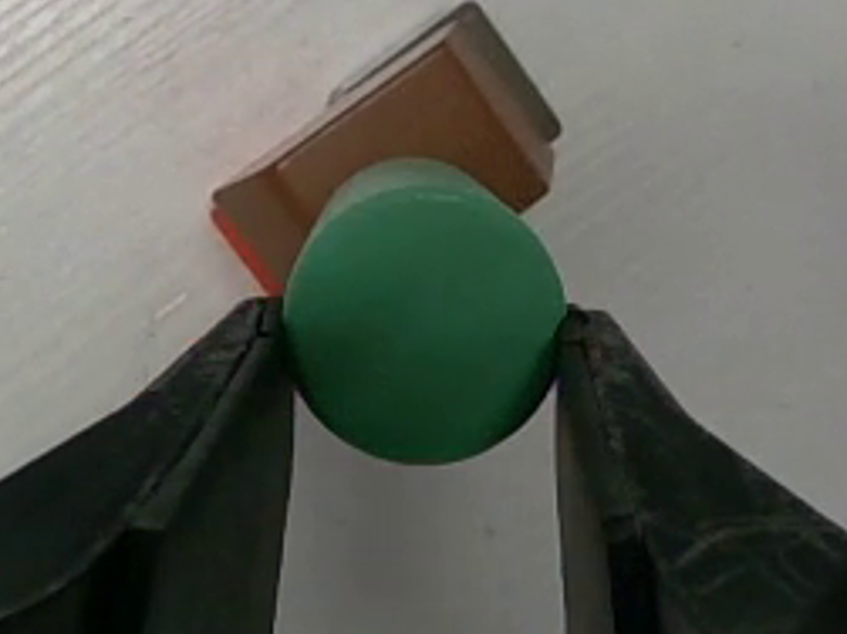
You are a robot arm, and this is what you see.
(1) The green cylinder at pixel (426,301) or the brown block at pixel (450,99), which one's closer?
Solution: The green cylinder.
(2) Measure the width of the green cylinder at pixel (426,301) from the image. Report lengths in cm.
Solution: Approx. 2.9 centimetres.
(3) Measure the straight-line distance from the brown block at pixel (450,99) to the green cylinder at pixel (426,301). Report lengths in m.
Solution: Approx. 0.074 metres.
